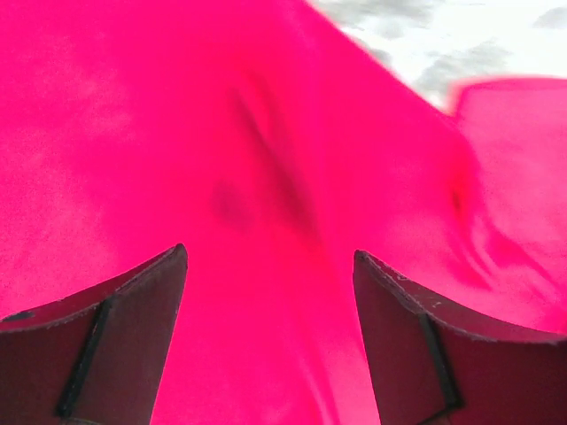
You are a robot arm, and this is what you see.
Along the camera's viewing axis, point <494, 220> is 0.283 metres out.
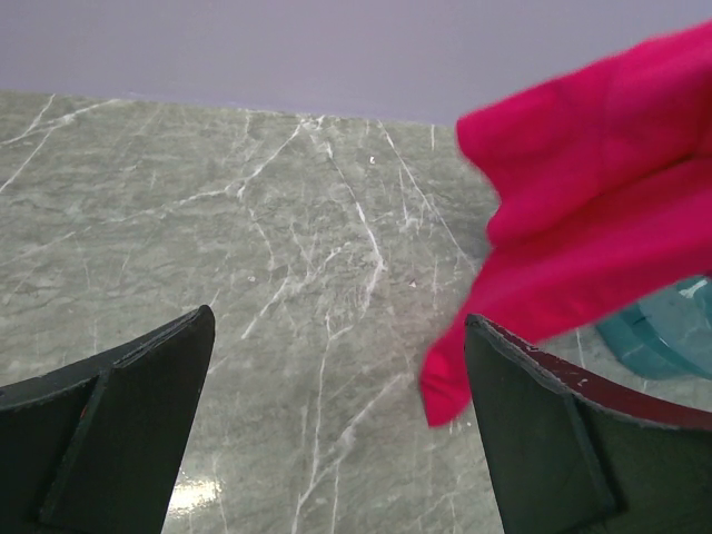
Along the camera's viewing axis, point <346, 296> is 0.460 metres out.
